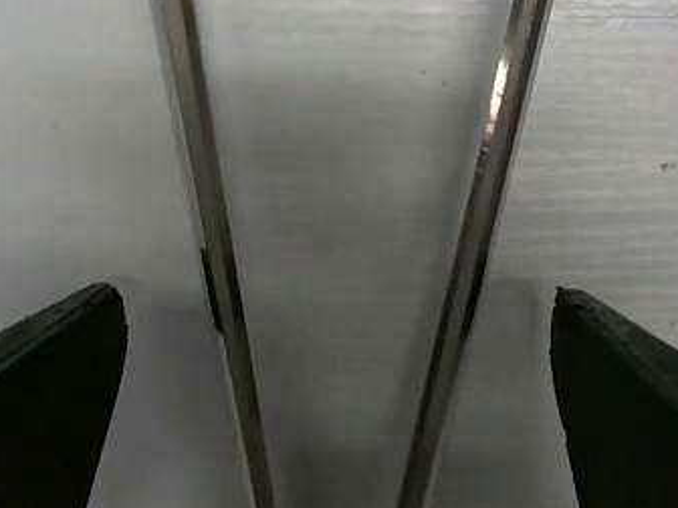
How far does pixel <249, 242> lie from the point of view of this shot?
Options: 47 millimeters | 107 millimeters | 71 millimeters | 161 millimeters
161 millimeters

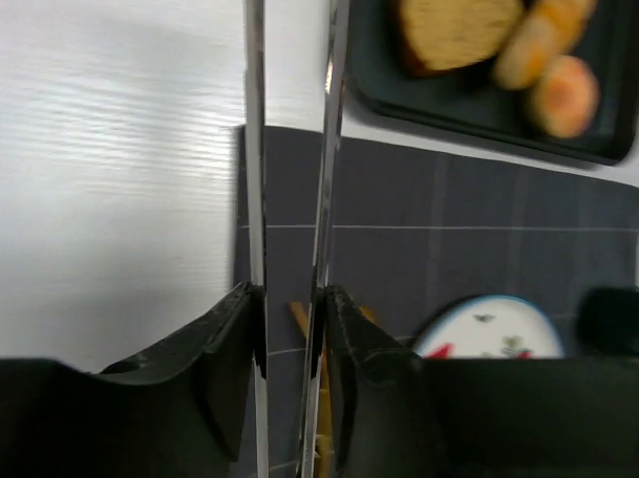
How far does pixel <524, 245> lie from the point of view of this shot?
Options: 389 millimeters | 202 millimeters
389 millimeters

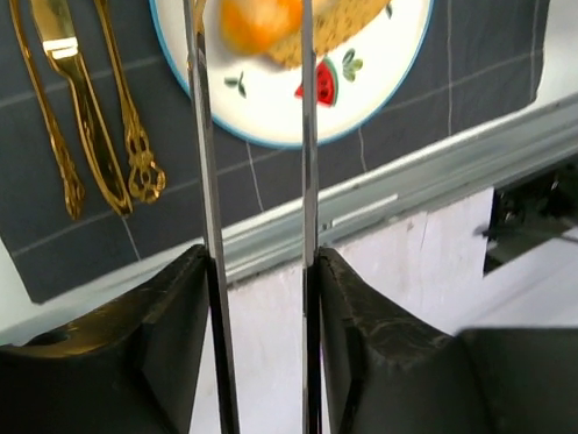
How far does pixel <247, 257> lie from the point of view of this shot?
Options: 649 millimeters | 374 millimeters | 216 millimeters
374 millimeters

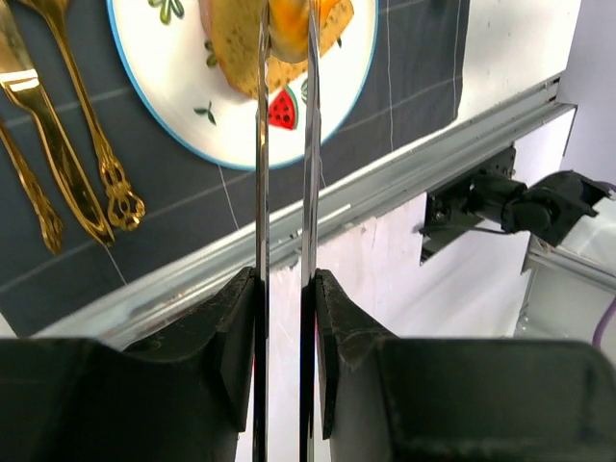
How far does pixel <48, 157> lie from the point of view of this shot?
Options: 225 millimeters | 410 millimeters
225 millimeters

